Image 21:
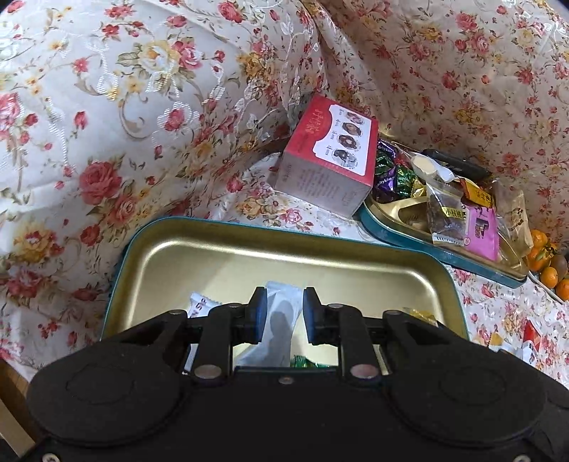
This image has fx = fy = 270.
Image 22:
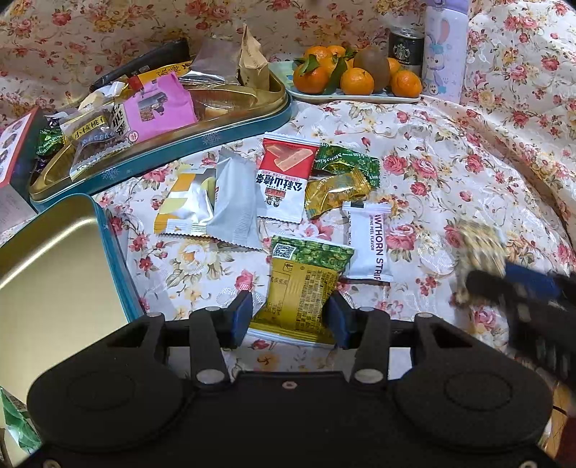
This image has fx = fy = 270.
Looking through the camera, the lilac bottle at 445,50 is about 9.9 inches away.
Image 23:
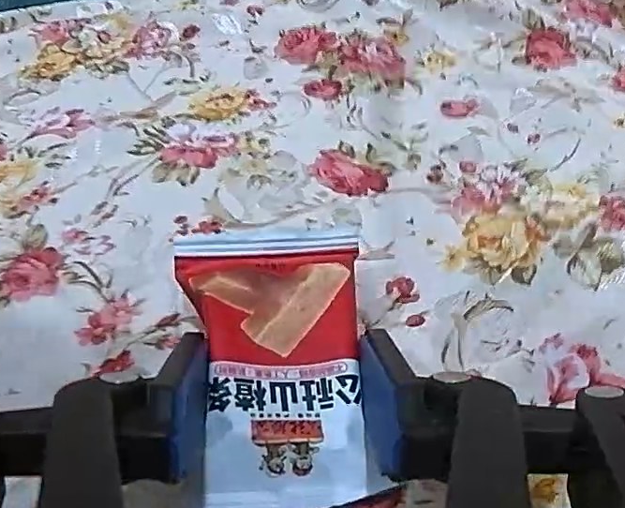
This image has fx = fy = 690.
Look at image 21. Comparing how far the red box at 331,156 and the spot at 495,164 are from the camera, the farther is the spot at 495,164.
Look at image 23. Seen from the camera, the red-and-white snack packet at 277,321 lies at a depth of 5.8 inches.
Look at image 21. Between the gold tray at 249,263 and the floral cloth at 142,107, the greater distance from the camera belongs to the gold tray.
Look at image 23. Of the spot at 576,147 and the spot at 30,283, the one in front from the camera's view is the spot at 30,283.
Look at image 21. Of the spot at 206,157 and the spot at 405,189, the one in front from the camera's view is the spot at 206,157.
